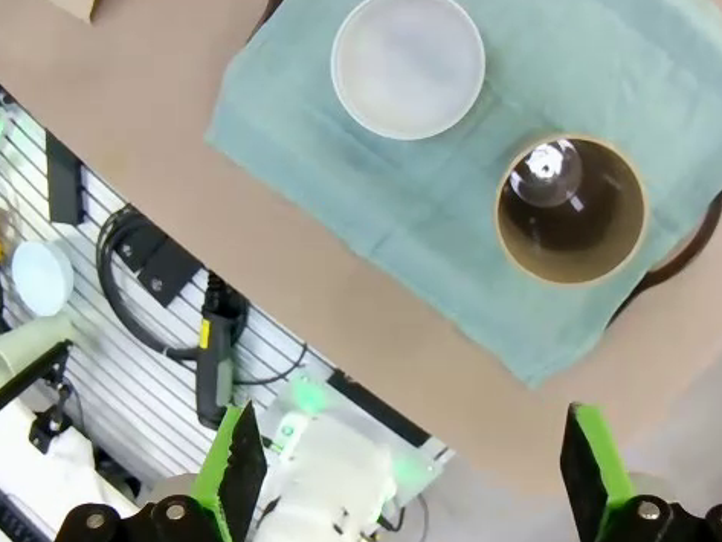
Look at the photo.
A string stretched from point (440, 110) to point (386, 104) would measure 41 mm.
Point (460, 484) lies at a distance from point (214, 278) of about 1173 mm.
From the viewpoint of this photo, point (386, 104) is 409 mm away.
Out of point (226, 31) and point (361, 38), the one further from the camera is point (226, 31).
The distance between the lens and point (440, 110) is 408 mm.
